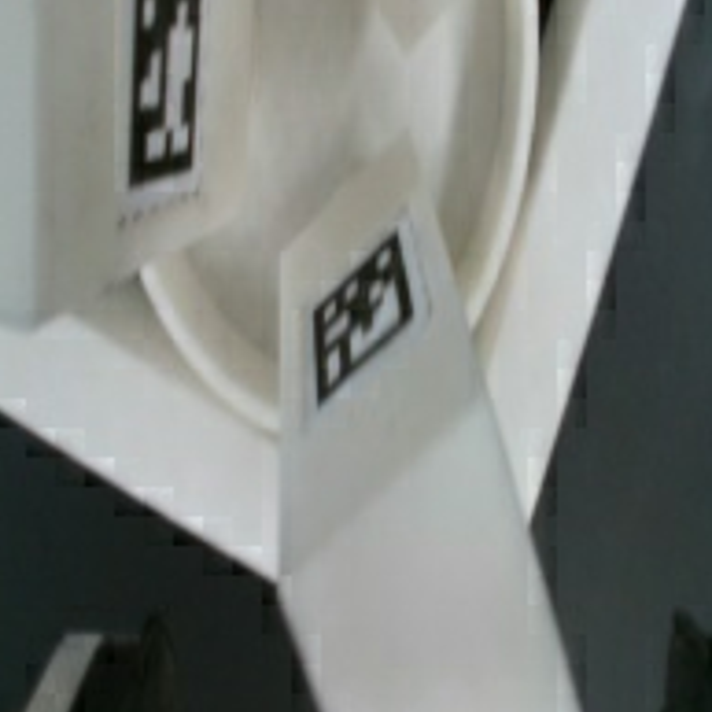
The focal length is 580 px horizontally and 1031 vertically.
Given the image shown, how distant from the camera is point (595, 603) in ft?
0.610

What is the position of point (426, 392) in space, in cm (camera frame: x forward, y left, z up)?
(8.8, -1.1, -0.3)

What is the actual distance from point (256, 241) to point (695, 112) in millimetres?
124

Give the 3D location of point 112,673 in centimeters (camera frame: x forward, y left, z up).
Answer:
(7.6, 3.1, -2.3)

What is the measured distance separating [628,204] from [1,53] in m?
0.151

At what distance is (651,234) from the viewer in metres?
0.165

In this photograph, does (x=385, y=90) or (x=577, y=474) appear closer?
(x=385, y=90)

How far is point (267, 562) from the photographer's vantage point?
0.501 feet

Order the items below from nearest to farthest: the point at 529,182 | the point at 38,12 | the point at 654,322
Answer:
the point at 38,12, the point at 529,182, the point at 654,322

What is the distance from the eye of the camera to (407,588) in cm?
8.6

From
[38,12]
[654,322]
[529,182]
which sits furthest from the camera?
[654,322]

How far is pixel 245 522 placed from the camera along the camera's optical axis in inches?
5.95

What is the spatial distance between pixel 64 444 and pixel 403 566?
0.102 metres

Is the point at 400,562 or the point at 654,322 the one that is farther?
the point at 654,322

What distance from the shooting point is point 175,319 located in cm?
14.2

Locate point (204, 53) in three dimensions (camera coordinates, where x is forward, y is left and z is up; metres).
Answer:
(0.116, 0.029, 0.033)

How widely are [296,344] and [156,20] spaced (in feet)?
0.134

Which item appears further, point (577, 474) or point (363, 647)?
point (577, 474)

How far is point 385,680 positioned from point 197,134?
0.069 metres

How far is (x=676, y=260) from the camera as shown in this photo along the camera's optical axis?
16.7 cm

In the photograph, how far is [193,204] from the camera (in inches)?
4.64

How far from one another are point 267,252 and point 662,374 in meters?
0.119

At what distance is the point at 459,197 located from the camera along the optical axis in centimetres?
15.5
